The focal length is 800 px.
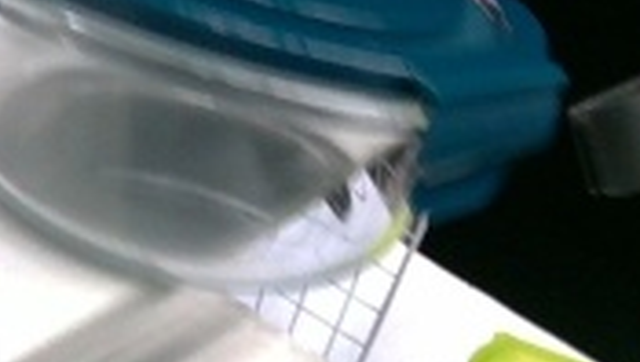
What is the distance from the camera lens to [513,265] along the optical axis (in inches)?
49.52

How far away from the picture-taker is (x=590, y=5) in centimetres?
115.8

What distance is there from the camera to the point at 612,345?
1.215 meters

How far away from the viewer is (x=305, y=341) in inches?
18.43

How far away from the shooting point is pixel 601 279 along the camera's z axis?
1192mm

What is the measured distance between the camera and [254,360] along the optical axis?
0.437 meters

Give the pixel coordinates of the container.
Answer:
(202, 74)

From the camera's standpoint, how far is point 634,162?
0.721 ft
